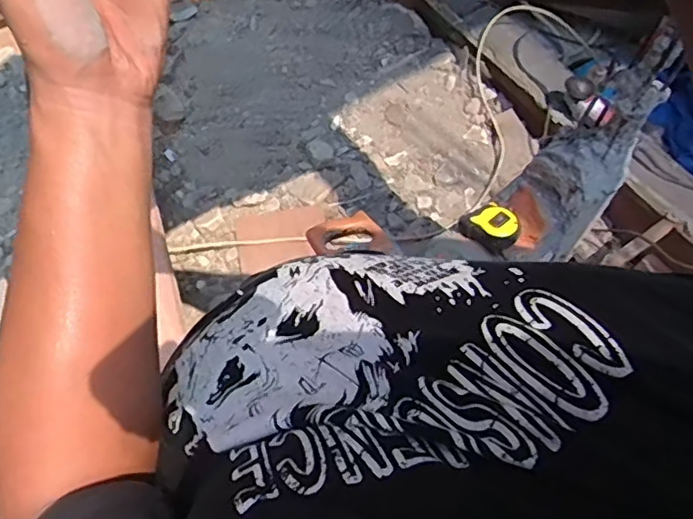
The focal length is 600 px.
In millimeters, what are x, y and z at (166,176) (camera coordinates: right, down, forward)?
(-540, -247, 1802)

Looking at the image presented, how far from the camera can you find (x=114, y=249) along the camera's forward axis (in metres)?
0.315

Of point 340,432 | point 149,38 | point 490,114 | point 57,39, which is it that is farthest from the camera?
point 490,114

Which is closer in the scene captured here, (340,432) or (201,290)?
(340,432)

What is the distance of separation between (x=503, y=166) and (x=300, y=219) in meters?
0.717

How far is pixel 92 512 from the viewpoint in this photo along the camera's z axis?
26.7 centimetres

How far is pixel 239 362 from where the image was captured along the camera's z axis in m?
0.346

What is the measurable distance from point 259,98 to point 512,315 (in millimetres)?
1839

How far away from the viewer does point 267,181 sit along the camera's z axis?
1.854 meters

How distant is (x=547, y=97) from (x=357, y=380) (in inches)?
72.02

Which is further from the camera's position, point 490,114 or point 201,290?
point 490,114

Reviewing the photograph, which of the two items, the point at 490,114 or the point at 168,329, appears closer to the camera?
the point at 168,329

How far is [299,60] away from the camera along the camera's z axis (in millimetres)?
2132

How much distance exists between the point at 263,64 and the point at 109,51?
6.166 feet

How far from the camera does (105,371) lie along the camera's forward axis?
0.313 m

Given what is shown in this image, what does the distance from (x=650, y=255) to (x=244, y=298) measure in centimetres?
172.7

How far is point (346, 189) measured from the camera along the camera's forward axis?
1825mm

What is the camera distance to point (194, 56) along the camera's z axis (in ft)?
6.941

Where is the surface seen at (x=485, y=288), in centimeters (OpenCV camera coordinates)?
(6.5, 1.3, 28.1)

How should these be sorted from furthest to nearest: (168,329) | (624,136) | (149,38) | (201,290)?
1. (201,290)
2. (168,329)
3. (624,136)
4. (149,38)

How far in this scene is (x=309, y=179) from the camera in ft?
5.986

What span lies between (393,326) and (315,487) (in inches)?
3.83

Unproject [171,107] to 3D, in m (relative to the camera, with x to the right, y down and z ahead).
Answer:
(-0.554, -0.480, 1.902)
